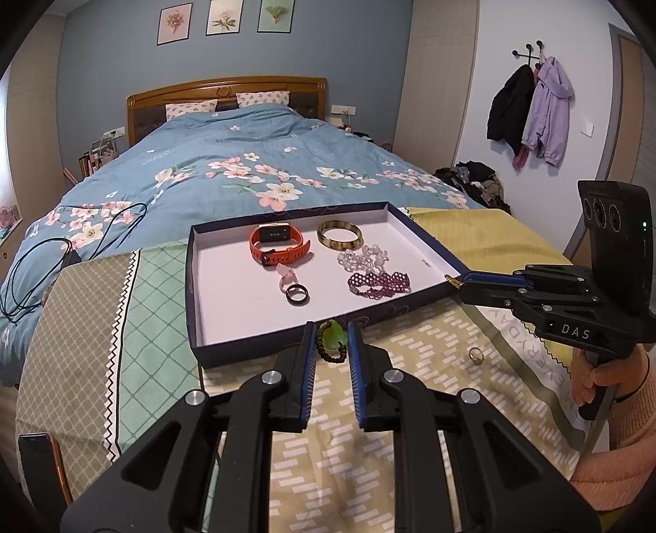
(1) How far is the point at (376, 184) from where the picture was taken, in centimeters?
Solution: Approx. 80.2 cm
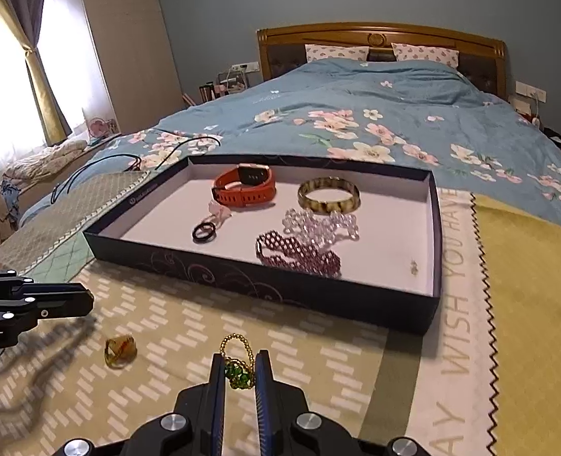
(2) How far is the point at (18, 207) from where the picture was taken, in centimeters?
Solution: Approx. 153.7 cm
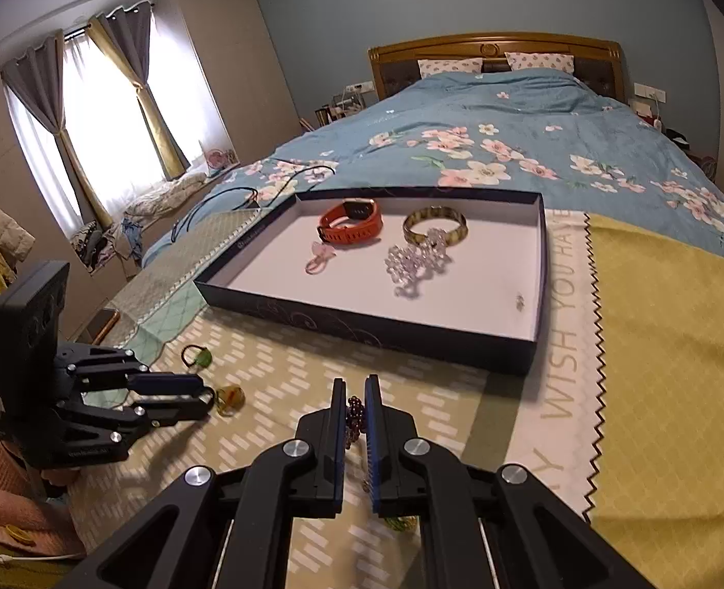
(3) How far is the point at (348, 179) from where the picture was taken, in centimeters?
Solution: Approx. 60.9 cm
